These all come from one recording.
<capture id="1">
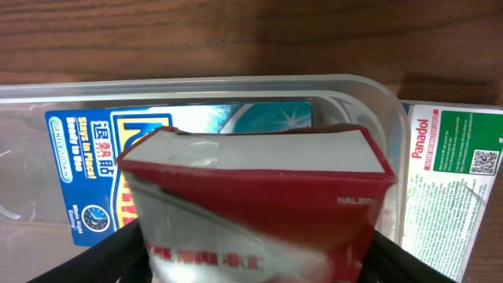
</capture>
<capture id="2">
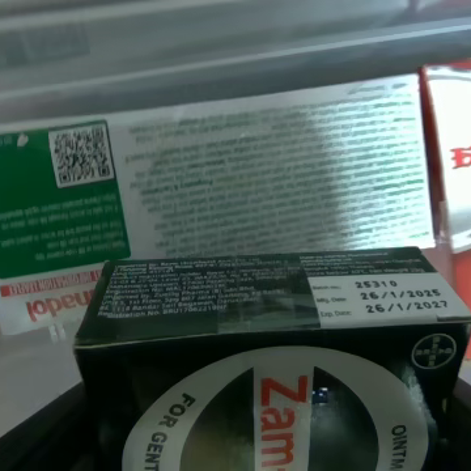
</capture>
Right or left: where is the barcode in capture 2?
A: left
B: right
A
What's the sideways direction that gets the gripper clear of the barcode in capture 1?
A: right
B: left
B
